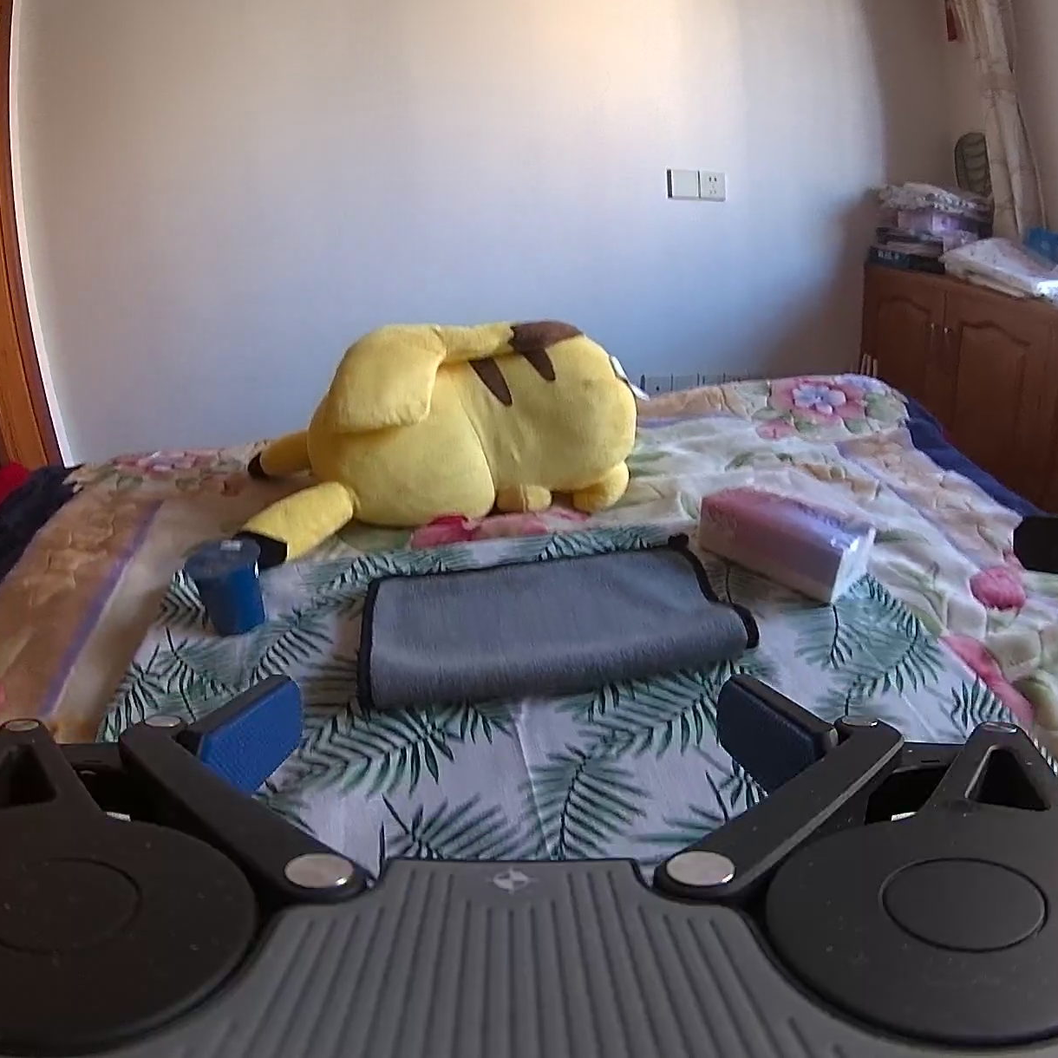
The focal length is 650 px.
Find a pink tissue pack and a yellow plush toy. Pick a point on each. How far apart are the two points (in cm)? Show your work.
Pink tissue pack: at (786, 543), depth ~ 54.0 cm
Yellow plush toy: at (474, 434), depth ~ 71.7 cm
Gap across the image ~ 31.0 cm
Depth gap = 71.7 - 54.0 = 17.7 cm
Distance = sqrt(gap across the image**2 + depth gap**2) = sqrt(31.0**2 + 17.7**2) = 35.7 cm
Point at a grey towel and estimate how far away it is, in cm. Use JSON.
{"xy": [548, 625], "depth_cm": 50.5}
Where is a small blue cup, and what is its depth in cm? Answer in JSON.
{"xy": [227, 586], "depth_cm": 49.7}
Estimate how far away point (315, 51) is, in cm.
126.7
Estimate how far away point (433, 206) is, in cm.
151.4
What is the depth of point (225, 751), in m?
0.103
